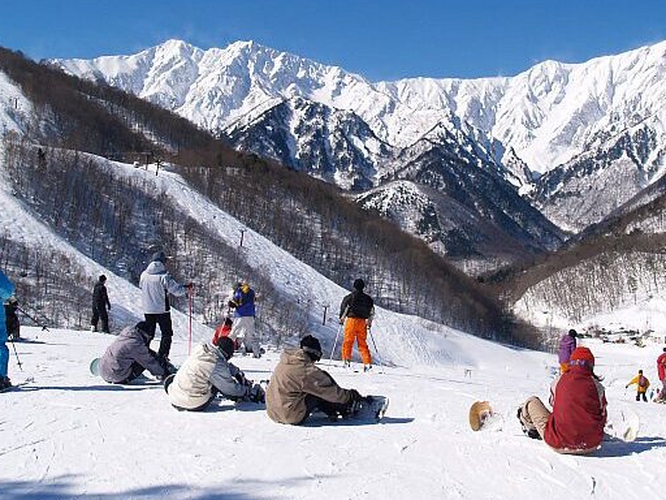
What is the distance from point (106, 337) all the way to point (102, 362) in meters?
10.3

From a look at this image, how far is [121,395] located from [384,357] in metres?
40.8

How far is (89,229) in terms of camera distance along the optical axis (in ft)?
198

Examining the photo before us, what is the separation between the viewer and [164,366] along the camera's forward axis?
12150mm

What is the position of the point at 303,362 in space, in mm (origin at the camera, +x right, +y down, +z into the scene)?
(-364, 1441, 9037)

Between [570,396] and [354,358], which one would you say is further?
[354,358]

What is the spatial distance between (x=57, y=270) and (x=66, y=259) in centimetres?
199

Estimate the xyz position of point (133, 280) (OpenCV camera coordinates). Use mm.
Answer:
(-15851, 2430, 57592)

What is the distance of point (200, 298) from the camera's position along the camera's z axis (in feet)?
184

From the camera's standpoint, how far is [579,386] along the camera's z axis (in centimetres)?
775

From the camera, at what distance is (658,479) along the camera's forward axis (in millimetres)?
7190

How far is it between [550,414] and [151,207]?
2489 inches

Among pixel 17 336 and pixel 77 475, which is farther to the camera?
pixel 17 336

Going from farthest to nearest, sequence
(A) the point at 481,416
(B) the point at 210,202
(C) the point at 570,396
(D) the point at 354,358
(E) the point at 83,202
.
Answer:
(B) the point at 210,202
(E) the point at 83,202
(D) the point at 354,358
(A) the point at 481,416
(C) the point at 570,396

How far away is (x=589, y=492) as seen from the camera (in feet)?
22.3

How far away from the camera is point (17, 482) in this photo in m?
7.01

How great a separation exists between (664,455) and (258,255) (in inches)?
2305

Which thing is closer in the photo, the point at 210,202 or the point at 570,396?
the point at 570,396

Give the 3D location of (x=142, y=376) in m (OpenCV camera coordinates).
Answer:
(-3.36, 2.25, 12.83)

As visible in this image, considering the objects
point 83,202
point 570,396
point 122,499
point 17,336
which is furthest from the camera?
point 83,202

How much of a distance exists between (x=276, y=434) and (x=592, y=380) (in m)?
3.84

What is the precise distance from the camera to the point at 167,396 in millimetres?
10874

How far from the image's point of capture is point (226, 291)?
5724 cm
